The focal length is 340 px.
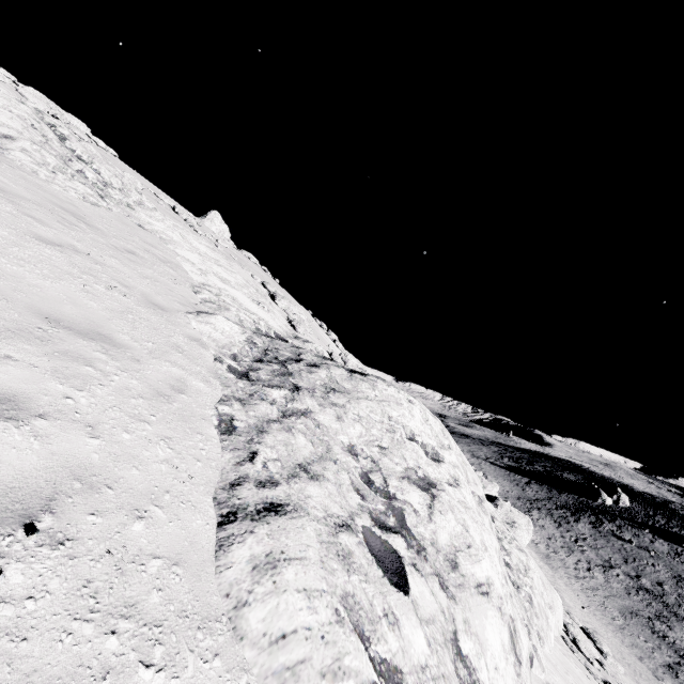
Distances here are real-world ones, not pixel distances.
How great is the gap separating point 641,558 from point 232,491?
57947 millimetres

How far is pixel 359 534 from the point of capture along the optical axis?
16.3 feet

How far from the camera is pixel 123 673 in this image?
228 centimetres

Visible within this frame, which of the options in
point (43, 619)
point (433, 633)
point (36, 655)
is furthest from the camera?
point (433, 633)

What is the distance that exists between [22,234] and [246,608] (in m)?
7.42

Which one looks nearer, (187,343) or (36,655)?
(36,655)

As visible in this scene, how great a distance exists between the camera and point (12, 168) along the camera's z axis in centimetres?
904

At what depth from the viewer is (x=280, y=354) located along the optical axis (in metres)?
9.02

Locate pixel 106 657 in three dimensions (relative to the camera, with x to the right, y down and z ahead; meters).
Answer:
(-1.57, 2.11, 2.28)

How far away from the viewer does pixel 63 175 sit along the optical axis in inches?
434

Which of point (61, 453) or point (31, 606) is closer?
point (31, 606)

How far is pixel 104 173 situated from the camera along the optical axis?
14680 mm

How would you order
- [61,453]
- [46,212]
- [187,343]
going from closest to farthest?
[61,453] → [187,343] → [46,212]

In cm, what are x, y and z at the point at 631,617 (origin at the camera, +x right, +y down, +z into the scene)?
(2466, 2347, 2917)

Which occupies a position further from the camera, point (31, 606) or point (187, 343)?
point (187, 343)

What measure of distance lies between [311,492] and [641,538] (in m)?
62.6

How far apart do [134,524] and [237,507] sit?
1171 millimetres

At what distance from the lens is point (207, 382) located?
6.22m

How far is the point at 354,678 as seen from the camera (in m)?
3.13

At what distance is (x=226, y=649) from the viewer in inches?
112

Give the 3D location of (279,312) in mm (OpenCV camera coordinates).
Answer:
(-3091, -1453, 16906)

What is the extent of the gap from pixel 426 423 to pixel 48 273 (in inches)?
339

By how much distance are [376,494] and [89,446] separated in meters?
4.53
